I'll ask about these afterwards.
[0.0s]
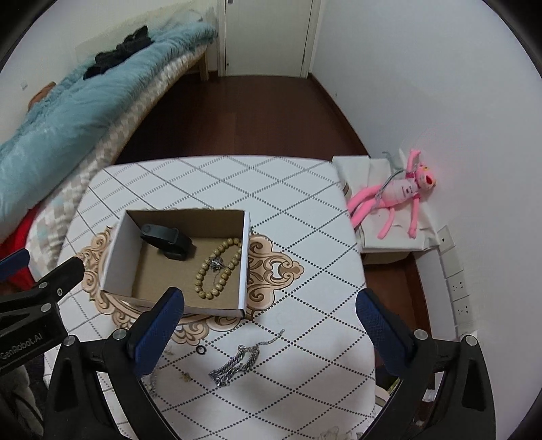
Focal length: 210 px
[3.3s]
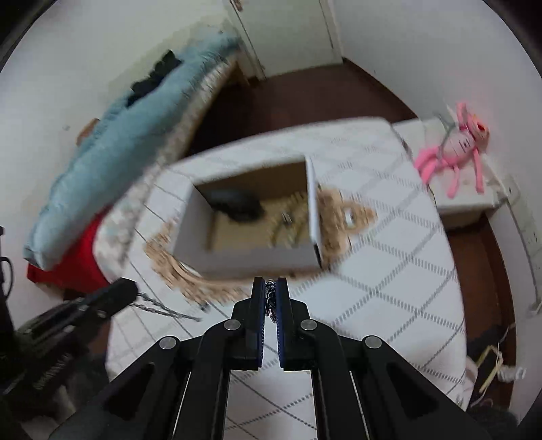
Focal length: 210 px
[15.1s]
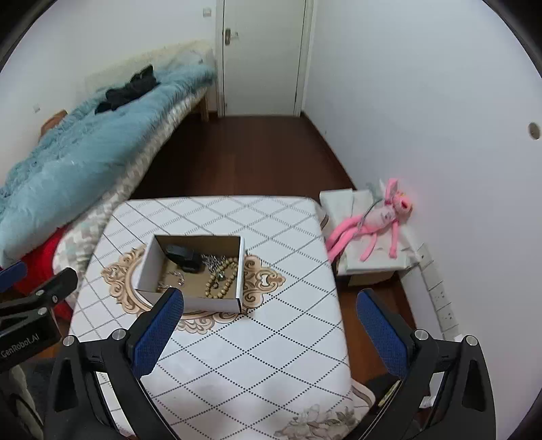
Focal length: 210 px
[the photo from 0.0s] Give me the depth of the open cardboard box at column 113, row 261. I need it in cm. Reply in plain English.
Along the camera's viewing axis, the open cardboard box at column 113, row 261 is 21.2 cm out.
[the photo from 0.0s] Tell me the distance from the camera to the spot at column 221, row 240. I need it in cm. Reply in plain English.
The spot at column 221, row 240 sits 30.4 cm from the camera.
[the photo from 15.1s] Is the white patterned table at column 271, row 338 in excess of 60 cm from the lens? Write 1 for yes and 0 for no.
0
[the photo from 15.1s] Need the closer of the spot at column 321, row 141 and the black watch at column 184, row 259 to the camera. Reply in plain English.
From the camera's viewpoint, the closer of the spot at column 321, row 141 and the black watch at column 184, row 259 is the black watch at column 184, row 259.
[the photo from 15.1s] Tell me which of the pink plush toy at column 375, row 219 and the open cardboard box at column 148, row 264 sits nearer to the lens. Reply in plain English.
From the camera's viewpoint, the closer of the pink plush toy at column 375, row 219 and the open cardboard box at column 148, row 264 is the open cardboard box.
